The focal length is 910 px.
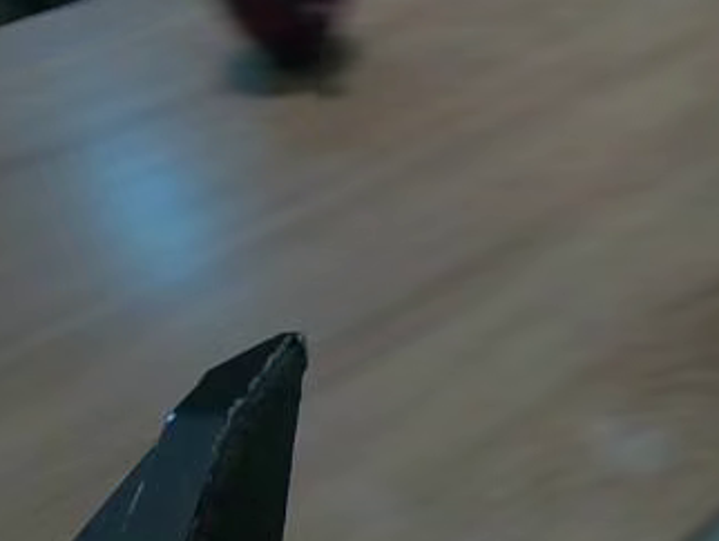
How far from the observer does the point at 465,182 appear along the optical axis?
45.5 cm

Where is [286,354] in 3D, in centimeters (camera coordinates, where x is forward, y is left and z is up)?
(10.2, 0.8, -0.9)

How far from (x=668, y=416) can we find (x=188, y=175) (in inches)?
11.81

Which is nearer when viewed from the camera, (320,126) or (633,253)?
(633,253)

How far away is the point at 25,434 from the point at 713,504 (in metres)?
0.257

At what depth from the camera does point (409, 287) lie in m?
0.397

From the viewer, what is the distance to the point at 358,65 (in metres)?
0.587

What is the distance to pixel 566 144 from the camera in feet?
1.529

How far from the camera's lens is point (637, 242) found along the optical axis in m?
0.391

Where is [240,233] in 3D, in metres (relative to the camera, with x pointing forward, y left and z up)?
(0.454, 0.057, 0.018)

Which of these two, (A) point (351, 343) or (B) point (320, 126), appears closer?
(A) point (351, 343)

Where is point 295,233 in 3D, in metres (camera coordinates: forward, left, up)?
(0.445, 0.030, 0.018)

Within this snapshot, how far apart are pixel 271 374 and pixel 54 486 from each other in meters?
0.277

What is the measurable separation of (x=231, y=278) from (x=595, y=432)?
0.186 metres

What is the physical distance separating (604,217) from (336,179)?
14.4 centimetres

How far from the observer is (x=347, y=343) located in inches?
14.78

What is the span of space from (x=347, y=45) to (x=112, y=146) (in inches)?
6.64

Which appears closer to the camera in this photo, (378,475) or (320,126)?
(378,475)

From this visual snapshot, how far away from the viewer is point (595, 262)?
15.17 inches

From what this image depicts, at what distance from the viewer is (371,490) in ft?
1.034

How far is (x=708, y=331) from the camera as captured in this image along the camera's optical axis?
1.118ft
